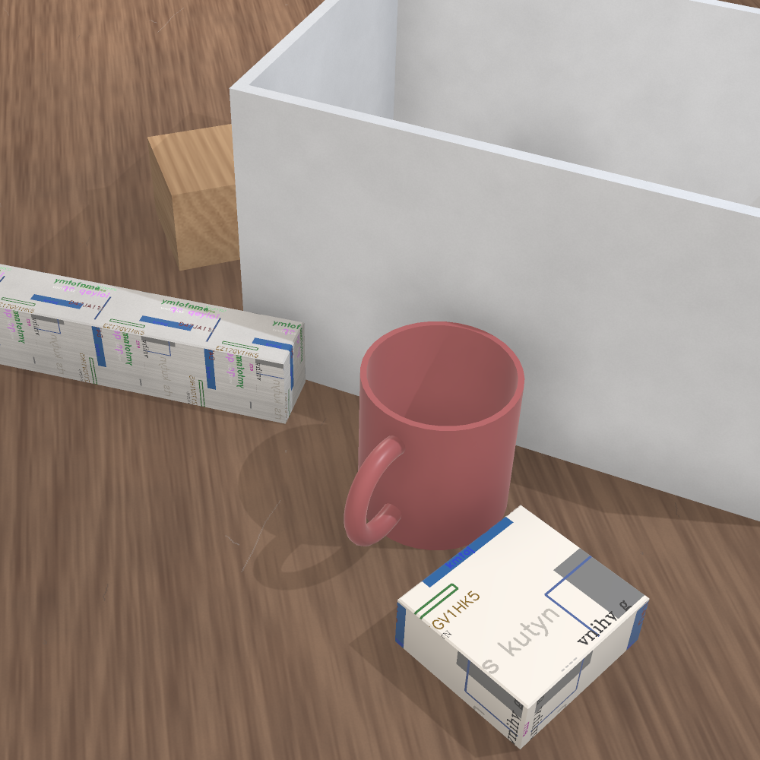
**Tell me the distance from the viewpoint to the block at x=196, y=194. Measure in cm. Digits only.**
71.1

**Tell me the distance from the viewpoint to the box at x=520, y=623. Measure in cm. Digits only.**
51.3

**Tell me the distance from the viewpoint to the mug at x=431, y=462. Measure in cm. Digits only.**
54.3

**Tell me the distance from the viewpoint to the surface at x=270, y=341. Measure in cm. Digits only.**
62.7

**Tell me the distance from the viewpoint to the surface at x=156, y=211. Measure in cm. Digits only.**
78.5

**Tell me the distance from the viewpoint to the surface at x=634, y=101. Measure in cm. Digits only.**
70.2

